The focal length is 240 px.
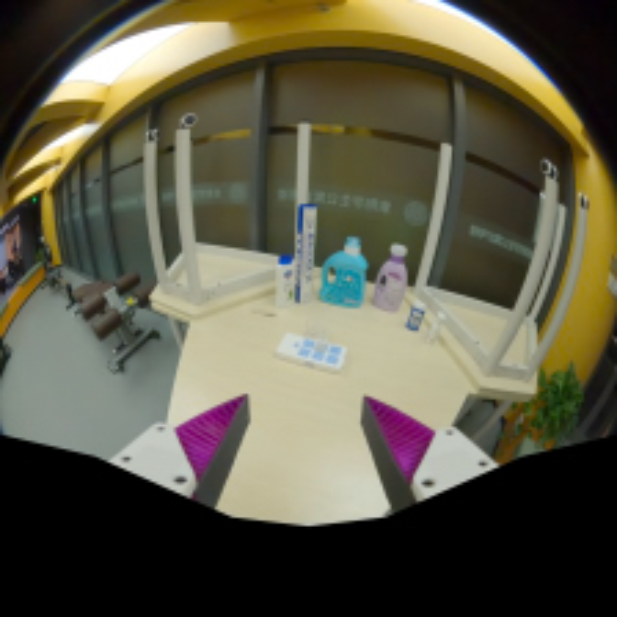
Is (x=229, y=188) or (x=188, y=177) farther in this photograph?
(x=229, y=188)

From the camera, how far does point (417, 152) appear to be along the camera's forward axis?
0.87 m

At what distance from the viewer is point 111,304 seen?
1280mm

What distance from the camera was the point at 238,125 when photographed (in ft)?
3.32

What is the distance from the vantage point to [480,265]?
1.03 m

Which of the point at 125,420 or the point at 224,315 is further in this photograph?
the point at 125,420

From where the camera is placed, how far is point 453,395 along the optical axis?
0.60 meters

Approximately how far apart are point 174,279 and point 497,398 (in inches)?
58.24

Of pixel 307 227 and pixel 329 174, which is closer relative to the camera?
pixel 307 227

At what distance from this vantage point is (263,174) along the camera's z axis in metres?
1.14

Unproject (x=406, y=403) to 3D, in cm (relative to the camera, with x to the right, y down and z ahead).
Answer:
(26.9, 26.4, 59.0)

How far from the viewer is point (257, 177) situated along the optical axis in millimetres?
1115

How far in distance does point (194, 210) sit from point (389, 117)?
1.33 metres

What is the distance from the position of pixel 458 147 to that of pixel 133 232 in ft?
8.36

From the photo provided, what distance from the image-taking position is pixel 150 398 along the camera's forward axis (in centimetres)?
124.7

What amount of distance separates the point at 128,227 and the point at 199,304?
5.733ft

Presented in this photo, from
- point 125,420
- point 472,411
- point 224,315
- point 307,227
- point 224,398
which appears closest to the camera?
point 224,398

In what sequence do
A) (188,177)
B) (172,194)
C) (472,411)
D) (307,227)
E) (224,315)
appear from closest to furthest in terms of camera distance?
(188,177), (307,227), (224,315), (472,411), (172,194)

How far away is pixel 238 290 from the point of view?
992mm

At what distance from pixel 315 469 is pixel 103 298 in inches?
69.23

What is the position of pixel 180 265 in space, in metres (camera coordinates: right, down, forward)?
(-0.670, -0.219, 1.119)

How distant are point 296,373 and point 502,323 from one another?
3.386 ft

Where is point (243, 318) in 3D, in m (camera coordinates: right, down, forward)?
(-0.244, 0.039, 0.882)
